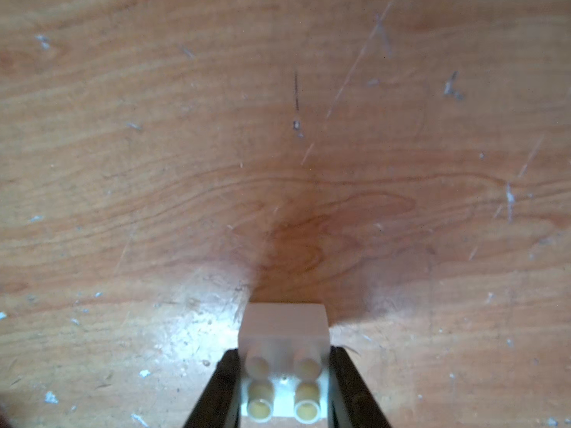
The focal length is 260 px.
Query: What is the depth value of the spot at (379, 221)? Measure in cm. Reply in plain English.
Result: Close to 10.0 centimeters.
Query: camera to the spot at (172, 197) distance pls
Measure in cm. Reply in plain English.
Result: That's 10.1 centimeters.
Query: Checking: how far is the spot at (489, 16) from my camera right now? Measure in cm. Reply in plain English.
Result: Roughly 8.3 centimeters.
Query: Am I right that the spot at (383, 14) is closer to the camera than the spot at (440, 399), or not? Return a boolean.
Result: true
